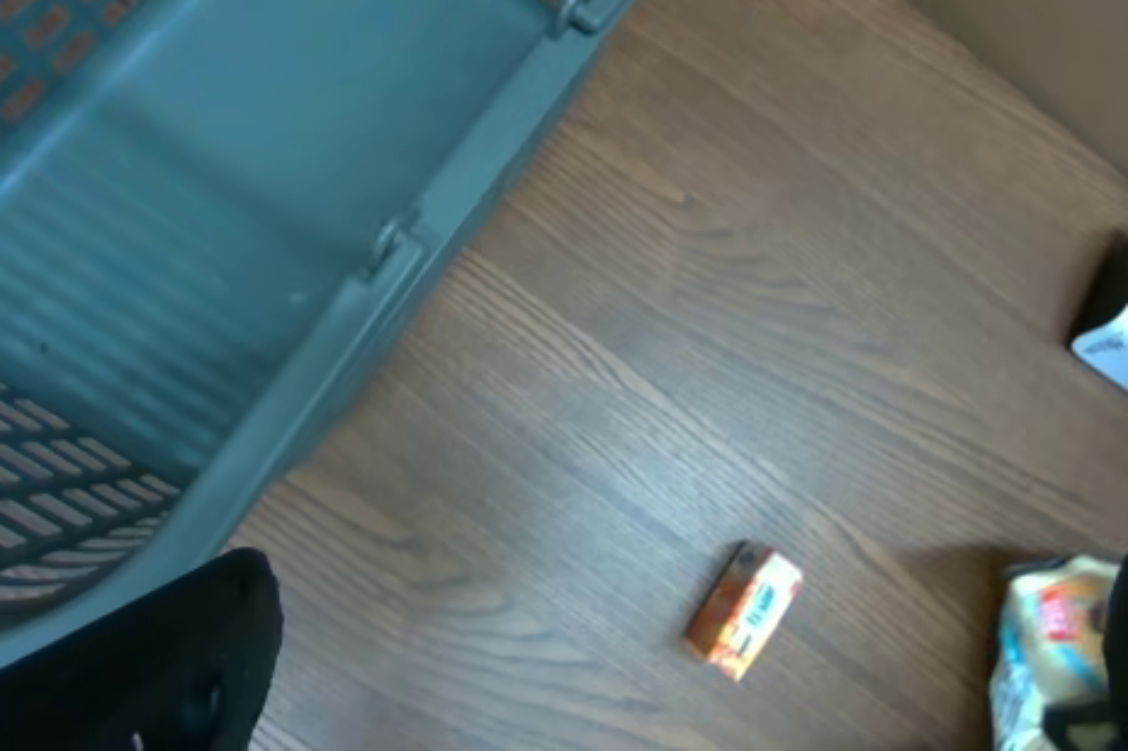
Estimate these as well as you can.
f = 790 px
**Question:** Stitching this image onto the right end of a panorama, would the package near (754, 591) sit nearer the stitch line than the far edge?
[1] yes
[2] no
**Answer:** 2

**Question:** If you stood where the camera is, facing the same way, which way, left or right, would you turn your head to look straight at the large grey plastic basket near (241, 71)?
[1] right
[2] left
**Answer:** 2

